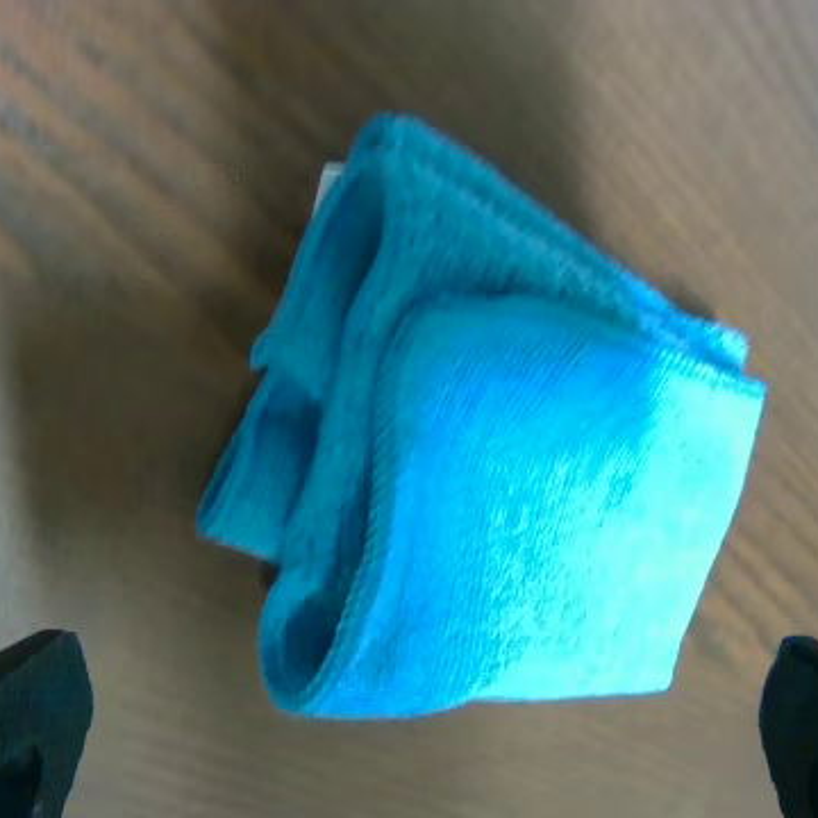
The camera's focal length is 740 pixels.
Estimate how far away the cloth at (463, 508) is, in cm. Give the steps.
Physical size ≈ 12.9 cm
Edges: (385, 717), (569, 228)
Apparent size = √((569 − 385)² + (717 − 228)²) = 522 px
Depth = focal length × physical size ÷ apparent size = 740 × 12.9 ÷ 522 = 18.3 cm
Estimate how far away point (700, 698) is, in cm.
28.5
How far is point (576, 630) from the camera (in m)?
0.196
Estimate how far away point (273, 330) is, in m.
0.151
